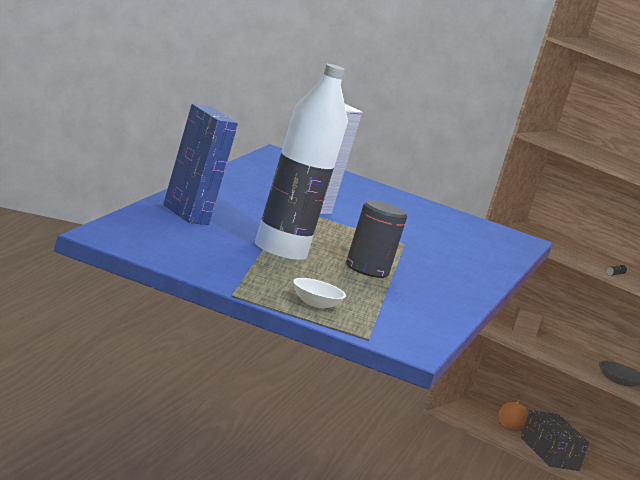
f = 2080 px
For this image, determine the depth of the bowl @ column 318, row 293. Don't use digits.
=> three hundred fourteen centimetres
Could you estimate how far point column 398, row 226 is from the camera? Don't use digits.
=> three hundred thirty-four centimetres
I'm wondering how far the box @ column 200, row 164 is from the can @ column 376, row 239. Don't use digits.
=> thirty-one centimetres
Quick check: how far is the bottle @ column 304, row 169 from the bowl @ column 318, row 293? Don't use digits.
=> twenty-four centimetres
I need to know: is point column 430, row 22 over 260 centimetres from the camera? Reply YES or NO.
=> YES
